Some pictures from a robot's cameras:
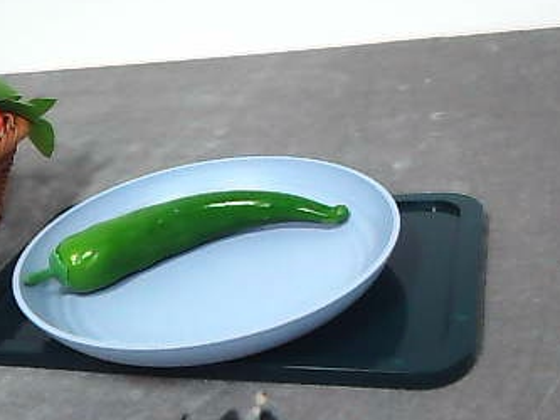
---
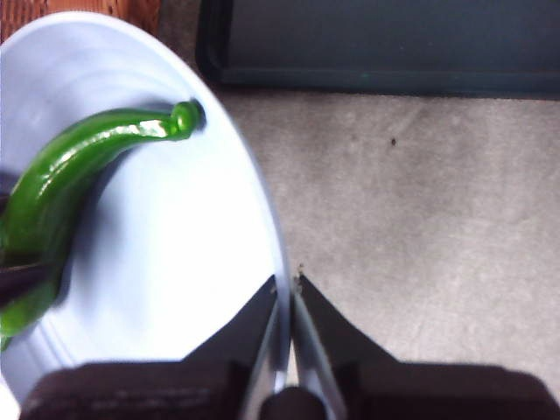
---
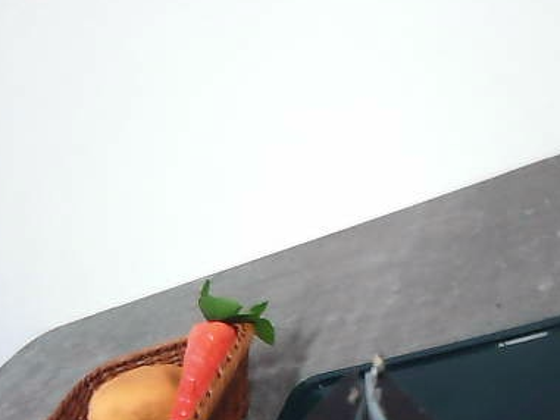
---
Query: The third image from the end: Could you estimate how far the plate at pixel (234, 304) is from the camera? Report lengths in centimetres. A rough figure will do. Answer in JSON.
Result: {"estimate_cm": 37}
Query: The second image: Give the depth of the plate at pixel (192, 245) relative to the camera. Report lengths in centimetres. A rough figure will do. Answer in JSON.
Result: {"estimate_cm": 16}
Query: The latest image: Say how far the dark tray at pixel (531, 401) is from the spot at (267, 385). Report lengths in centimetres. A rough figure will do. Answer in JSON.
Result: {"estimate_cm": 27}
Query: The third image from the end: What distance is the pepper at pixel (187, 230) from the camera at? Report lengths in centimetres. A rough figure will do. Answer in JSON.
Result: {"estimate_cm": 42}
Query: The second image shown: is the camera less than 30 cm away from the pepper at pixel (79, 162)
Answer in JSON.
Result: {"estimate": true}
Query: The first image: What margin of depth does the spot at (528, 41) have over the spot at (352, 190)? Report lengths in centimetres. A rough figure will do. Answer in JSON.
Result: {"estimate_cm": 26}
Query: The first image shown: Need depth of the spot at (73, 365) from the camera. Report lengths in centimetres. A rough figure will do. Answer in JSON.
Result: {"estimate_cm": 36}
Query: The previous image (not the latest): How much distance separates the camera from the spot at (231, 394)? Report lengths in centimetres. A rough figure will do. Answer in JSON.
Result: {"estimate_cm": 6}
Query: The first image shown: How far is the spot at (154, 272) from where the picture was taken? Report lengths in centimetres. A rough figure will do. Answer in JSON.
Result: {"estimate_cm": 41}
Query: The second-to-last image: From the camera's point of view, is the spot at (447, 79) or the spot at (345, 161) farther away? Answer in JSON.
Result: {"estimate": "spot at (345, 161)"}
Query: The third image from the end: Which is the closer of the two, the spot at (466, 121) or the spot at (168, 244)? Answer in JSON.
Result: {"estimate": "spot at (168, 244)"}
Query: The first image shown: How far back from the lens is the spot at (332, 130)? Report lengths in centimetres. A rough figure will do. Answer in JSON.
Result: {"estimate_cm": 58}
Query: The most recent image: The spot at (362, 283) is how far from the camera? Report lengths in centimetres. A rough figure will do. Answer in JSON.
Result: {"estimate_cm": 69}
